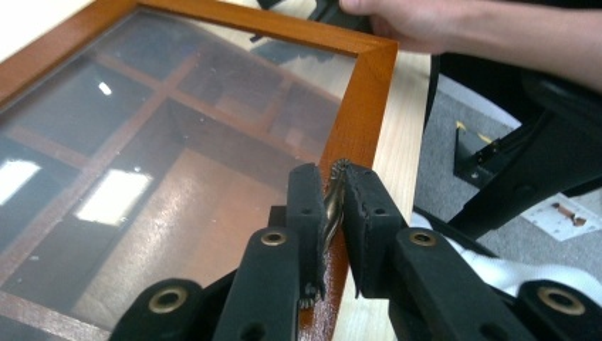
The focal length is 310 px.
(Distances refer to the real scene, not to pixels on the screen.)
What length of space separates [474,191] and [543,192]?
1.16m

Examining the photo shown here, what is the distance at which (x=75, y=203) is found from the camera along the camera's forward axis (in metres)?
0.14

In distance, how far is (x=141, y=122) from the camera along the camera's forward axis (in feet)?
0.60

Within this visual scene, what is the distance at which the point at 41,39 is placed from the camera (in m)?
0.19

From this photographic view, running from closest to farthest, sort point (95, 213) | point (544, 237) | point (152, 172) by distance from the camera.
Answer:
point (95, 213)
point (152, 172)
point (544, 237)

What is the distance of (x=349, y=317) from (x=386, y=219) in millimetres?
164

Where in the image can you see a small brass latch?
(331, 206)

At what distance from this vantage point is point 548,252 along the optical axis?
4.733 feet

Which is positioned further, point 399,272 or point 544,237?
point 544,237

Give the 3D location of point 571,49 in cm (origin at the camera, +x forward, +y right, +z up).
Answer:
(27.0, 23.8, 10.7)

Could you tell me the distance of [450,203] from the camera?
1369 millimetres

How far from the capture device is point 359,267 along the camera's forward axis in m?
0.08

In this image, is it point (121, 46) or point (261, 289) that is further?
point (121, 46)

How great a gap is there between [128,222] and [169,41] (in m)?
0.14

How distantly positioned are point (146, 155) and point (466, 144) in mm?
1711

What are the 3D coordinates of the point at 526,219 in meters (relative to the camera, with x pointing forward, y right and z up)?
(1.499, 1.102, -0.239)

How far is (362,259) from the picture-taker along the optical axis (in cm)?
8.0

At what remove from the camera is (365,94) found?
7.17 inches
